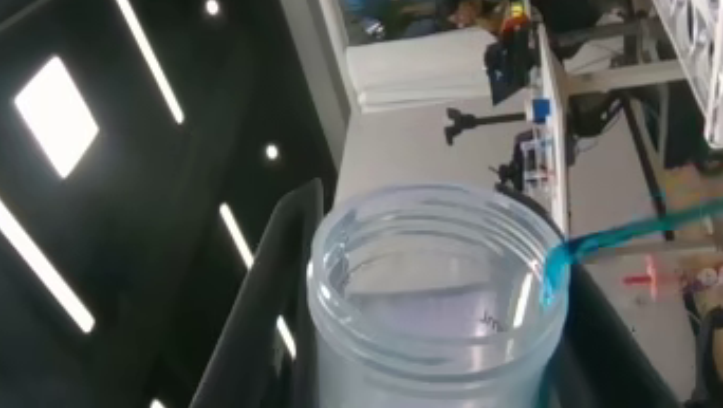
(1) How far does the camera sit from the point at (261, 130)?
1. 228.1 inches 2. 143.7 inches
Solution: 1. 228.1 inches
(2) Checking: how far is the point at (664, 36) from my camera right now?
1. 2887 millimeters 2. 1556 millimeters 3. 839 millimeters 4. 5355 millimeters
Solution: 1. 2887 millimeters
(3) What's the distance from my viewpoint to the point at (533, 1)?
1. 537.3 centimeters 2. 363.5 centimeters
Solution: 2. 363.5 centimeters
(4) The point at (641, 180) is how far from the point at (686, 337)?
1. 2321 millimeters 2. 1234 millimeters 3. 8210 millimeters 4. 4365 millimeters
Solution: 2. 1234 millimeters
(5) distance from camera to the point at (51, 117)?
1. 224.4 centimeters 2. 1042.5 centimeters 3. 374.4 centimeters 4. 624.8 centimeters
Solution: 3. 374.4 centimeters
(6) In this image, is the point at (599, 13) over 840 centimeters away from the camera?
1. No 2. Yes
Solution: 1. No
